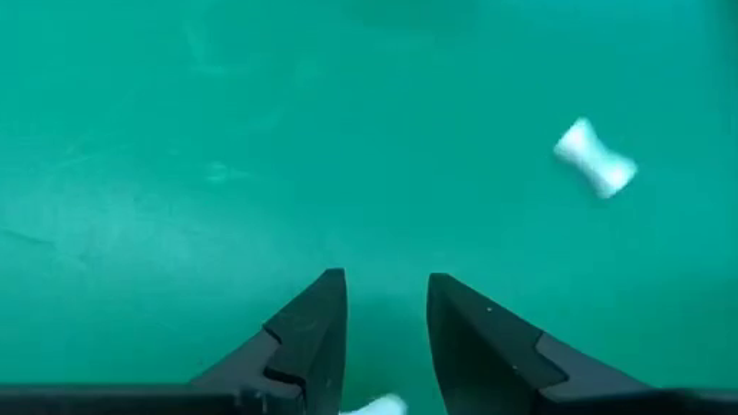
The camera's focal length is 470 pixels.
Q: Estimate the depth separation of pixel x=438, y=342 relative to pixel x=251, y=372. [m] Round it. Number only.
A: 0.04
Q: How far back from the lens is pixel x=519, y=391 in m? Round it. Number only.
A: 0.06
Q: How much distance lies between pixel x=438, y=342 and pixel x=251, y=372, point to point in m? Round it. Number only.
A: 0.05
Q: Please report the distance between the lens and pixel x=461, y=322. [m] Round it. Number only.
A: 0.08
